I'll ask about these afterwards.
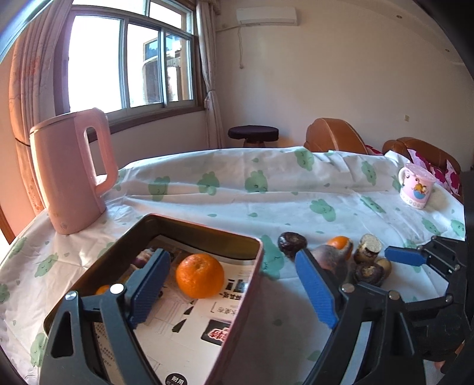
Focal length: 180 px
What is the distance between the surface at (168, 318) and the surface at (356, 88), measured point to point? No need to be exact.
Roughly 2.7m
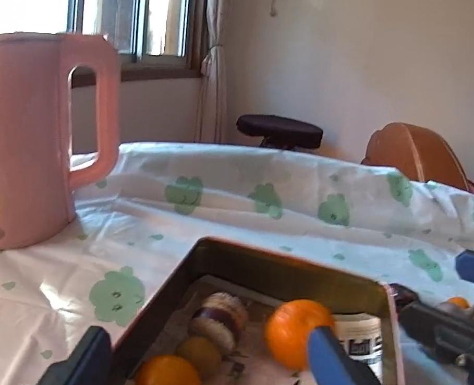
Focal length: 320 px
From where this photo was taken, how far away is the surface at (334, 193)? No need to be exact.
Roughly 0.4m
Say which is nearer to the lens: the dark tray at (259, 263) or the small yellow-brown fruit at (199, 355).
The small yellow-brown fruit
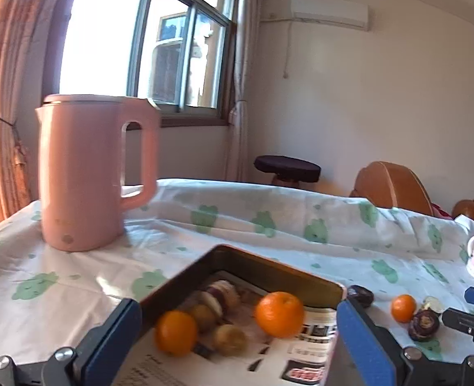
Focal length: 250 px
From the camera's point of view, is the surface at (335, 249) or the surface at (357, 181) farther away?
The surface at (357, 181)
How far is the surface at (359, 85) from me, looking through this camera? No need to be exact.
Roughly 2.1m
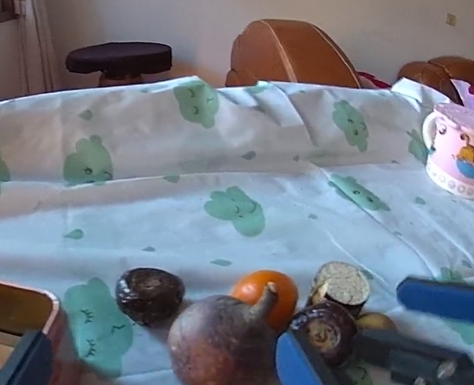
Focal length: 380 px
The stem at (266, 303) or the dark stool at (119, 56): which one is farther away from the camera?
The dark stool
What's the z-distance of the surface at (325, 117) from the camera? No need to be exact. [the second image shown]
Roughly 2.4m
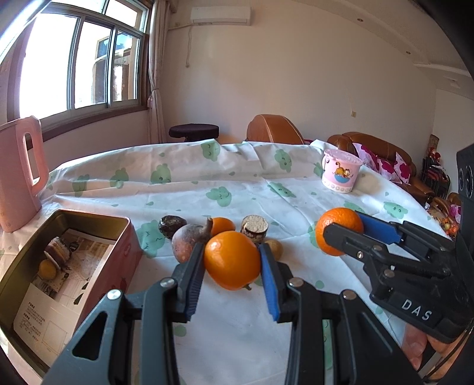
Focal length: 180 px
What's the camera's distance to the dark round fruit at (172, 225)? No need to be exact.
Roughly 0.2m
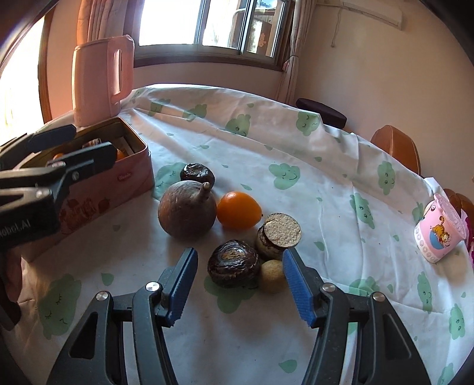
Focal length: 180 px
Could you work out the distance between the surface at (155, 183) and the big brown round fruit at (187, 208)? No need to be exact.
Roughly 0.1m
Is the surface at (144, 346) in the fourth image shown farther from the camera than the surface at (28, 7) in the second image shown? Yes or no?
No
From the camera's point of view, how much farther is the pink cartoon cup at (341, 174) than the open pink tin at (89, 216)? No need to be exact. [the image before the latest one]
Roughly 0.2m
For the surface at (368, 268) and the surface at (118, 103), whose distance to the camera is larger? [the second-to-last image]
The surface at (118, 103)
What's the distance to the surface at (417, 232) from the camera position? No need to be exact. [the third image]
Roughly 0.4m
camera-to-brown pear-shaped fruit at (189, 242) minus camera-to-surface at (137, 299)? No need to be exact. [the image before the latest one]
Roughly 0.1m
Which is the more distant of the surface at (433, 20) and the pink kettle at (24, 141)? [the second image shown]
The surface at (433, 20)
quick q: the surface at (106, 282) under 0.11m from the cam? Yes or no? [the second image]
No
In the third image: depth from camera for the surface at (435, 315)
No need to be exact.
Roughly 0.2m
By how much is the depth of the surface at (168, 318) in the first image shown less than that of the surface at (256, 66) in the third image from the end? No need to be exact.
1.5m
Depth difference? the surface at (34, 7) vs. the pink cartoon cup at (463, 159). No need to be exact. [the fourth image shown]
Roughly 1.4m
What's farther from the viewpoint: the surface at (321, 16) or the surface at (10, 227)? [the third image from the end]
The surface at (321, 16)
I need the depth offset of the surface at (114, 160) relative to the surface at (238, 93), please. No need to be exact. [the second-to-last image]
Roughly -1.7m
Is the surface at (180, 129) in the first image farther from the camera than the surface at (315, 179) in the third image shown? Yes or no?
No
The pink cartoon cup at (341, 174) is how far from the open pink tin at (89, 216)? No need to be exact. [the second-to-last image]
Roughly 0.5m
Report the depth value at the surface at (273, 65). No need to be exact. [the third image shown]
Roughly 2.4m
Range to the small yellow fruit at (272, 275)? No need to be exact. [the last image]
Roughly 0.1m
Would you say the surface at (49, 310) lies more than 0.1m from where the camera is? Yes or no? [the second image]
Yes
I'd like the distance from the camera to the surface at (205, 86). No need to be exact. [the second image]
Roughly 2.3m
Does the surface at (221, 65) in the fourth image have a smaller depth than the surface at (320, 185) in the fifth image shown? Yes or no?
No
